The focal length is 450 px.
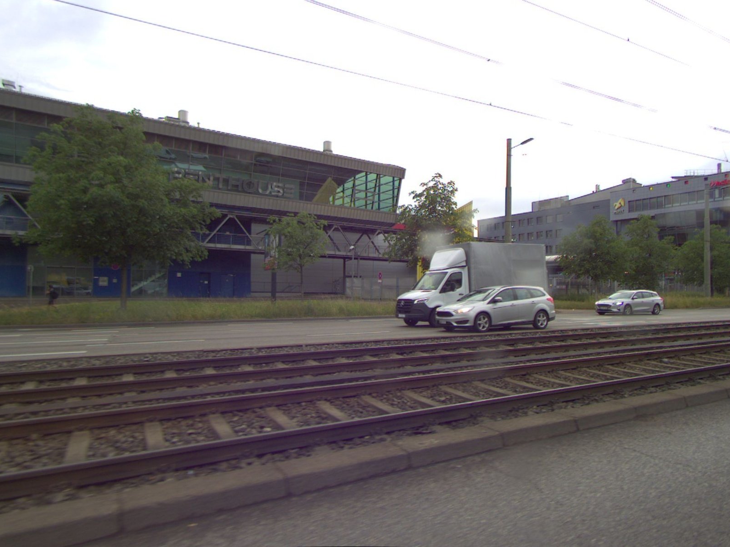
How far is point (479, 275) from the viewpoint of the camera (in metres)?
18.1

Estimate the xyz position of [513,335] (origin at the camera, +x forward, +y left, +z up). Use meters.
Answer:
(12.04, -3.95, -1.59)

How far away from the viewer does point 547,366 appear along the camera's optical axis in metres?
7.80

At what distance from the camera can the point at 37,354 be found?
8.82 m

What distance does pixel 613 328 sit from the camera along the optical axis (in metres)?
14.2

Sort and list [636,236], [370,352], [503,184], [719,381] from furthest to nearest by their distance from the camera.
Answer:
1. [636,236]
2. [503,184]
3. [370,352]
4. [719,381]

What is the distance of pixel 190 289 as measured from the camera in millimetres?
42204

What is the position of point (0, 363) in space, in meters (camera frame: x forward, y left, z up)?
(7.28, 6.06, -1.44)

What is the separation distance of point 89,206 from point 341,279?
37384mm

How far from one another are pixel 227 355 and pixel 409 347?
412 centimetres

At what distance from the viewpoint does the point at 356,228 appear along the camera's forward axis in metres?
56.5

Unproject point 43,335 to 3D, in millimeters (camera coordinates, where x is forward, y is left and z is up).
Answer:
(13193, 9657, -1796)

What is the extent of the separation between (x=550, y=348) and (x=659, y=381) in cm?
396

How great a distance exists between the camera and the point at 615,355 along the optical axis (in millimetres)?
8977

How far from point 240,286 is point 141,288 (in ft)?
29.6

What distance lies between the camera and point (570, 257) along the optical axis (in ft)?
126

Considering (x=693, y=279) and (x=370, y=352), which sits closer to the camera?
(x=370, y=352)

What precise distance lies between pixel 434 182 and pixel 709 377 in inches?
995

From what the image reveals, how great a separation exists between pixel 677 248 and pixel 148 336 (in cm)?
5322

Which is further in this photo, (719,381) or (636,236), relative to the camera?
(636,236)

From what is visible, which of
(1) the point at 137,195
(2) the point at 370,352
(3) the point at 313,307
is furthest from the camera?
(3) the point at 313,307

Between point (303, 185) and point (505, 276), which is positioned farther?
point (303, 185)

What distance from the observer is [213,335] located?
1279 centimetres
